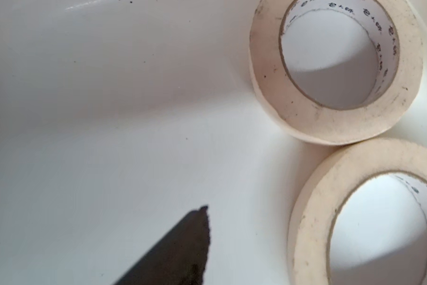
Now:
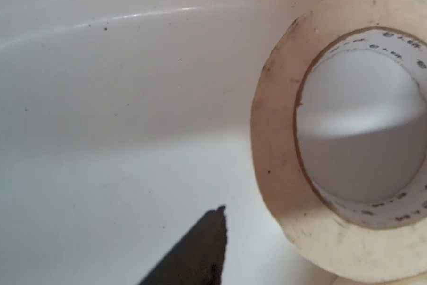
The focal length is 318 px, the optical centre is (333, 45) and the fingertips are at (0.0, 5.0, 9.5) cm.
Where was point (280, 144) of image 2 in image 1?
[272, 59]
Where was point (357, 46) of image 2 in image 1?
[320, 4]
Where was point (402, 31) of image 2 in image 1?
out of view
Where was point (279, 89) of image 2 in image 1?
[267, 24]
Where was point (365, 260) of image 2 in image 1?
[334, 129]
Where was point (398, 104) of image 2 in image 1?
[354, 45]
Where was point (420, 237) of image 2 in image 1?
[371, 114]
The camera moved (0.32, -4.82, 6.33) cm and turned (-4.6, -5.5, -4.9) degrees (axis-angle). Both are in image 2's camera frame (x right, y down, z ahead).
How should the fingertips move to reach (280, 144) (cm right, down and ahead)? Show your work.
Same point in image 1: (272, 59)
Lens distortion: small
With the camera's turn undone = (272, 59) rotated by (4.6, 5.5, 4.9) degrees = (303, 30)
Shift in y = 30 - 144 = -114 px
Pixels from centre = 30 - 45 = -15 px
Depth = (focal length · move down - pixels from centre · move ahead) / shift = (318 · (-4.82) - (-15) · 6.33) / (-114) = (-1532.76 - (-94.95)) / (-114) = -1437.81 / (-114) = 12.6 cm
Right of the camera ≈ -2.1 cm
Down from the camera ≈ 3.7 cm
Offset = (right, down, depth) - fingertips = (-2.1, 3.7, 12.6) - (0.0, 5.0, 9.5) = (-2.1, -1.3, 3.1) cm
Is that point where the fingertips would close? no
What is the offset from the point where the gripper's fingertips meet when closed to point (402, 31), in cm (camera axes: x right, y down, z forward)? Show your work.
Same point in image 1: out of view, so can't triangulate
Estimated depth ≈ 15.1 cm
Right of the camera = (x - centre x) · depth / focal length = (402 - 333) · 15.1 / 318 = 3.3 cm
Down from the camera = (y - centre y) · depth / focal length = (31 - 45) · 15.1 / 318 = -0.7 cm
Offset = (right, down, depth) - fingertips = (3.3, -0.7, 15.1) - (0.0, 5.0, 9.5) = (3.3, -5.7, 5.6) cm
Is that point where the fingertips would close? no
